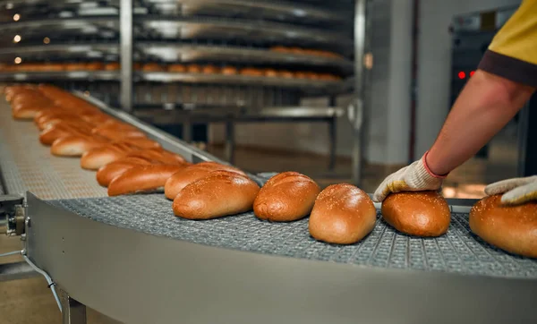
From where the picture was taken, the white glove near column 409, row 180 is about 5.4 feet away.
